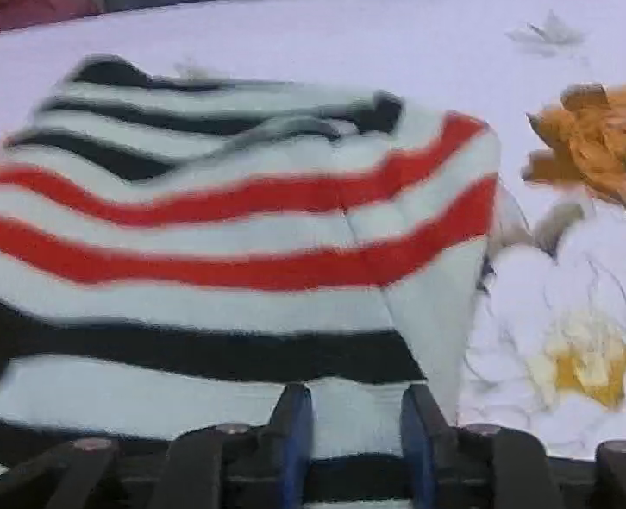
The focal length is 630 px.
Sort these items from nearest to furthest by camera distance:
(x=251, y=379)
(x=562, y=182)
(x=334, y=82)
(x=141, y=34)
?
(x=251, y=379) < (x=562, y=182) < (x=334, y=82) < (x=141, y=34)

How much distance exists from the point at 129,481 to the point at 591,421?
0.469 feet

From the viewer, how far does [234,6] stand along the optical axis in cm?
47.7

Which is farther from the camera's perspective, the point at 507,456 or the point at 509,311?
the point at 509,311

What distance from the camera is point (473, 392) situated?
193mm

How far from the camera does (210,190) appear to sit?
24.4cm

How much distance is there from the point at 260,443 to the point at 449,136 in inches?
7.18

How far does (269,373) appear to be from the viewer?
0.550 feet

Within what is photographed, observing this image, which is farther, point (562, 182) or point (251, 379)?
point (562, 182)

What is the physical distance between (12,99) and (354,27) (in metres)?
0.240

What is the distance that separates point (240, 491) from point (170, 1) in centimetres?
155.6

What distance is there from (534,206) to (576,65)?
140 millimetres

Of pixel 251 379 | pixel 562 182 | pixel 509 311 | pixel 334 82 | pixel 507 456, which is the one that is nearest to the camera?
pixel 507 456

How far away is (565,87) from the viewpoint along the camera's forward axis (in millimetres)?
327

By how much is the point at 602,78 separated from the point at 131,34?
13.21 inches

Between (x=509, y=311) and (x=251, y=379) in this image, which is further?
(x=509, y=311)

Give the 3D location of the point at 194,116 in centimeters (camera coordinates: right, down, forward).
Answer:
(-5.5, -6.3, 29.0)

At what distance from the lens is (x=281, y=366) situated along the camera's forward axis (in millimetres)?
169

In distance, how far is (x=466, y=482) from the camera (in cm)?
9.4

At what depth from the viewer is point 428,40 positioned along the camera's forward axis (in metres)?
0.386

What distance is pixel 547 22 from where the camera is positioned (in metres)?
0.391

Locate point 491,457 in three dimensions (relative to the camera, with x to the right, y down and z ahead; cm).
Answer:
(2.8, 3.2, 9.5)

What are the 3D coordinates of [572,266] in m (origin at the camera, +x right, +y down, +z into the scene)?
(0.097, 0.004, 0.228)
